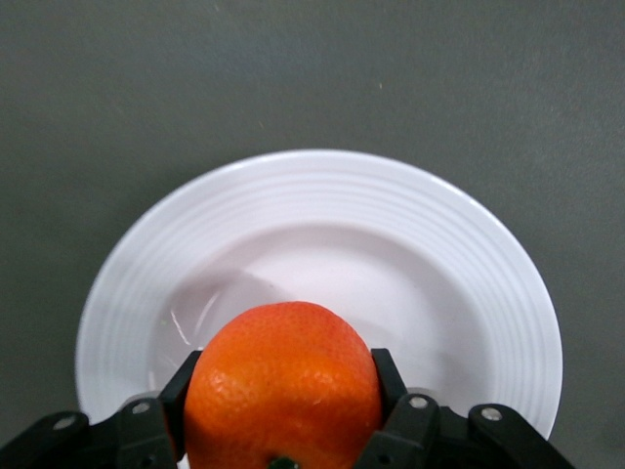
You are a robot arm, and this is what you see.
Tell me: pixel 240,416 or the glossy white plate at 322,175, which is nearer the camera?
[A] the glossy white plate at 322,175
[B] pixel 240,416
[B] pixel 240,416
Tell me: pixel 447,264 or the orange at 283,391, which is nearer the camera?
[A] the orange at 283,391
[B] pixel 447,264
[A] the orange at 283,391
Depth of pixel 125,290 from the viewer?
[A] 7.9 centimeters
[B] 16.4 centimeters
[B] 16.4 centimeters
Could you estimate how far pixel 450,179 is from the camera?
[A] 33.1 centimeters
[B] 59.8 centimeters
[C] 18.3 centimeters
[C] 18.3 centimeters
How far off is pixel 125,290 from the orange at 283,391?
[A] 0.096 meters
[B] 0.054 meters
[A] 0.096 meters
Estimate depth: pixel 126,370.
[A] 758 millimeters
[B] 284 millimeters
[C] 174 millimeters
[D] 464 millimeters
[C] 174 millimeters
